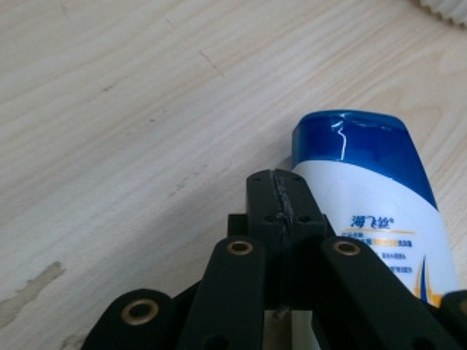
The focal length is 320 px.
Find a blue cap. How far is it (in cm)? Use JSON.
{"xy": [362, 139], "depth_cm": 11.7}
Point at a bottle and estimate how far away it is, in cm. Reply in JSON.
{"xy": [355, 158], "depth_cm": 11.5}
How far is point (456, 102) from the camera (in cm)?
16.5
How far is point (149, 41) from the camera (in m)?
0.16
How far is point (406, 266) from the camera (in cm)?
9.8
